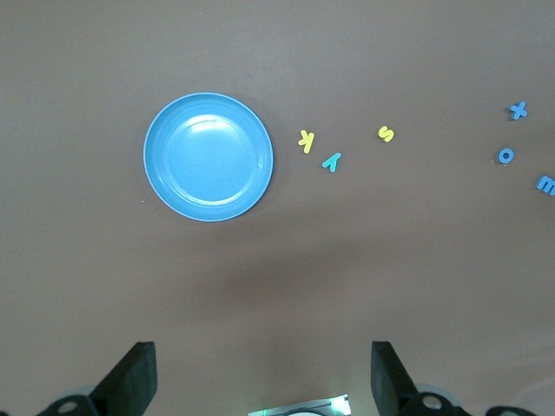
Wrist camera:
Identify whichever of the spot at <81, 405> and the spot at <107, 17> lies farther from the camera. Return JSON. -> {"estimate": "spot at <107, 17>"}
I'd like the distance from the camera to the spot at <543, 253>. (Unit: millimetres) Return JSON. -> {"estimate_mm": 644}
Judging from the image, how far is the spot at <543, 253> from the spot at <496, 94> (millimetres)? Return JSON. -> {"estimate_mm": 302}
When you look at this picture and think about how far things are from the camera, which would you say is nearer, the spot at <474, 337> or the spot at <528, 64>? Return JSON. -> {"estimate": "spot at <528, 64>"}
How long would a straight line from the spot at <474, 337> to the spot at <15, 208> be (millimetres)? Return JSON. -> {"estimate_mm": 837}
Give the depth of the spot at <496, 94> relative to the camera. (Unit: millimetres) Return JSON. -> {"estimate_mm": 585}
Tell me the distance between the camera and the spot at <15, 208>. (Unit: millimetres) Return JSON. -> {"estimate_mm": 599}
